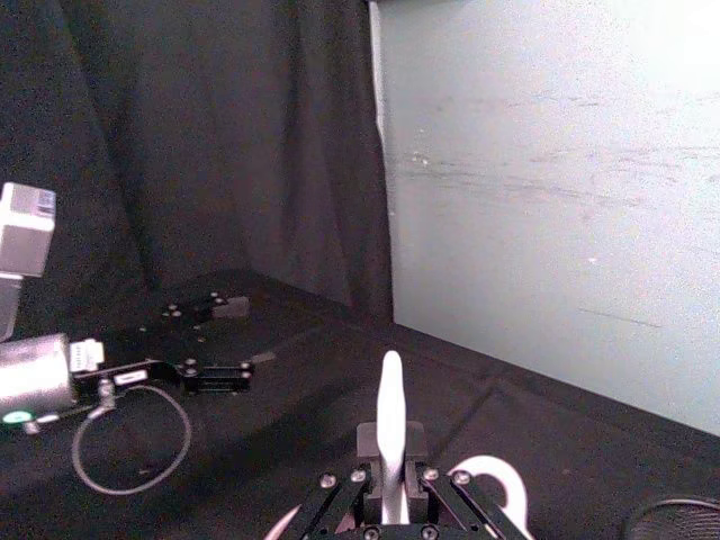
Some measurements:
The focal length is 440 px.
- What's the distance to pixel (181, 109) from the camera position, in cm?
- The camera sees pixel (181, 109) at a depth of 75.1 cm.
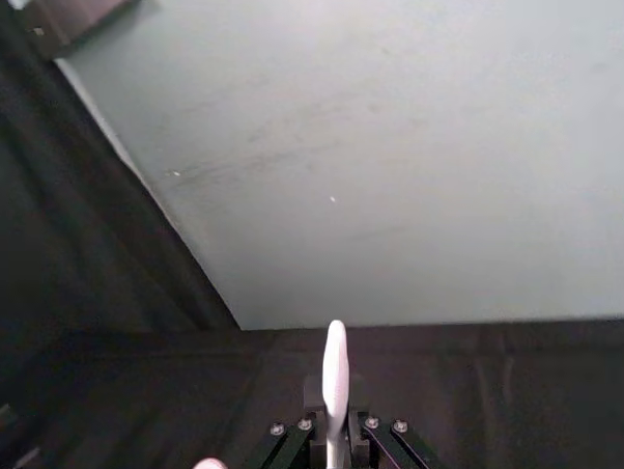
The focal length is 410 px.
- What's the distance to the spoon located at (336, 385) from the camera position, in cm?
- The camera sees the spoon located at (336, 385) at a depth of 14.6 cm.
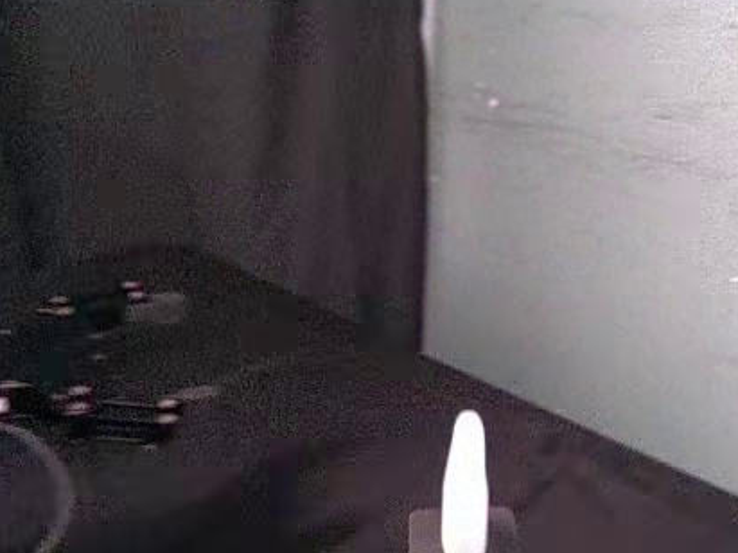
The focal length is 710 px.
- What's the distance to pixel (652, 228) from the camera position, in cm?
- The camera sees pixel (652, 228) at a depth of 75.7 cm.
